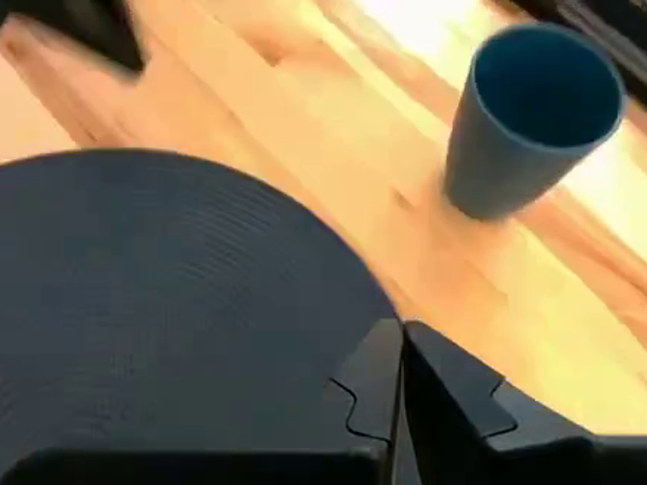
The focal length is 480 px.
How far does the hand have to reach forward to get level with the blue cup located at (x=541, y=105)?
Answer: Around 20cm forward.
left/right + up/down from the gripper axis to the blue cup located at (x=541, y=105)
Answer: It's 9cm to the right and 5cm up in the gripper's frame.
